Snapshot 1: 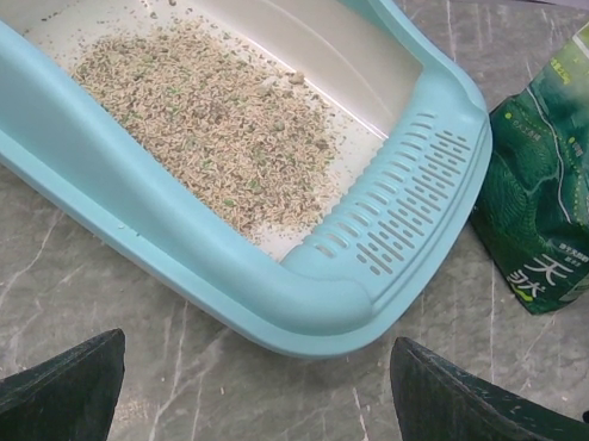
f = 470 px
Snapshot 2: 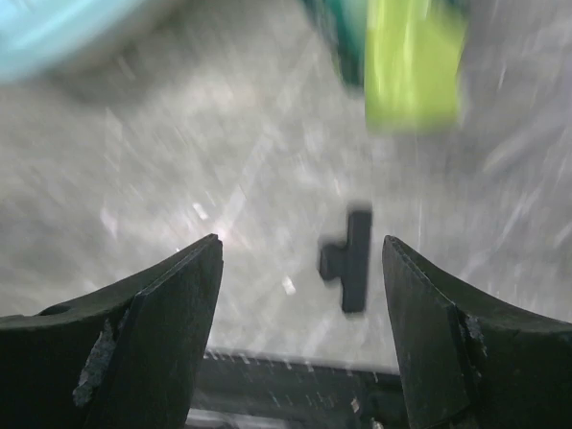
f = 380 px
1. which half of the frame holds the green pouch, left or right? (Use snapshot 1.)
right
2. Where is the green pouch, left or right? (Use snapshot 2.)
right
